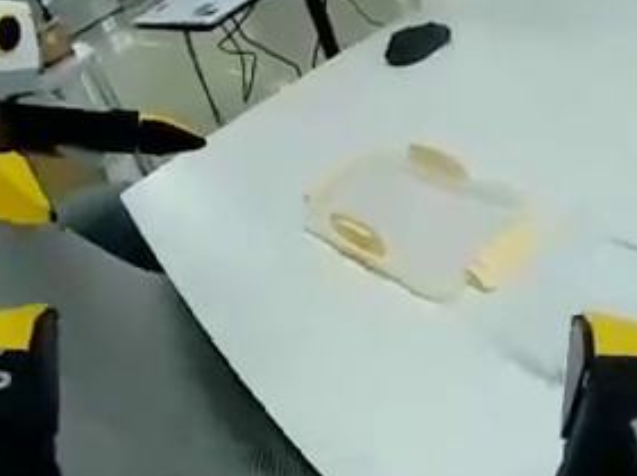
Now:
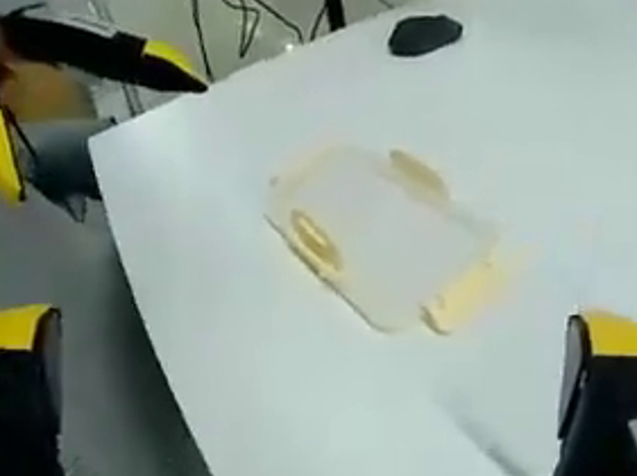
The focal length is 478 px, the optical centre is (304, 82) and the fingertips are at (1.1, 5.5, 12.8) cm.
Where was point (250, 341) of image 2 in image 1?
[316, 336]
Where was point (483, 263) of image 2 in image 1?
[512, 227]
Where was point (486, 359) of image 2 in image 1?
[530, 303]
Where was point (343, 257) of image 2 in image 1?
[385, 243]
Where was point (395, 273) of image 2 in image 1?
[435, 248]
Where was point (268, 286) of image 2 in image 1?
[320, 286]
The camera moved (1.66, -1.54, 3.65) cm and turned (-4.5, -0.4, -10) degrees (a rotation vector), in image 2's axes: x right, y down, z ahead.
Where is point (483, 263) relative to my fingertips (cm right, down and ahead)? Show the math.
In image 1: (512, 227)
Lens distortion: large, but it mostly cancels out here
Without the rotation = (512, 227) rotated by (4.5, 0.4, 10) degrees = (487, 221)
Parallax in y = 221 - 263 = -42 px
Pixels from centre = 221 - 82 = 139 px
Depth = (focal length × move down - pixels from centre × move ahead) / parallax = (478 × (-1.54) - 139 × 3.65) / (-42) = (-736.12 - 507.35) / (-42) = -1243.47 / (-42) = 29.6 cm
Right of the camera ≈ 12.3 cm
Down from the camera ≈ 12.5 cm
From the fingertips = (right, down, depth) - fingertips = (12.3, 12.5, 29.6) - (1.1, 5.5, 12.8) = (11.2, 7.0, 16.8) cm
Is that point where the fingertips would close? no
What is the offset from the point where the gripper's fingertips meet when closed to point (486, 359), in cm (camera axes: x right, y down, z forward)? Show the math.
In image 1: (530, 303)
Lens distortion: large, but it mostly cancels out here
Without the rotation = (530, 303) rotated by (4.5, 0.4, 10) degrees = (489, 294)
Parallax in y = 294 - 359 = -65 px
Pixels from centre = 294 - 82 = 212 px
Depth = (focal length × move down - pixels from centre × move ahead) / parallax = (478 × (-1.54) - 212 × 3.65) / (-65) = (-736.12 - 773.8) / (-65) = -1509.92 / (-65) = 23.2 cm
Right of the camera ≈ 10.7 cm
Down from the camera ≈ 16.3 cm
From the fingertips = (right, down, depth) - fingertips = (10.7, 16.3, 23.2) - (1.1, 5.5, 12.8) = (9.6, 10.8, 10.4) cm
Is that point where the fingertips would close? no
